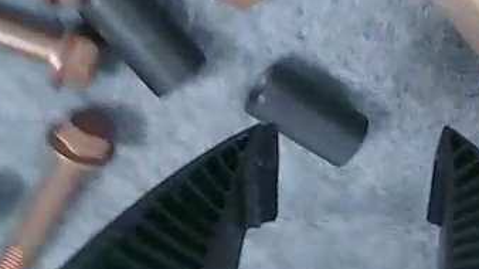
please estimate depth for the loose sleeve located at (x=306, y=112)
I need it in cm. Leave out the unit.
18.7
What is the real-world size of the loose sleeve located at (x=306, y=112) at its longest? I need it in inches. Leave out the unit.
1.4
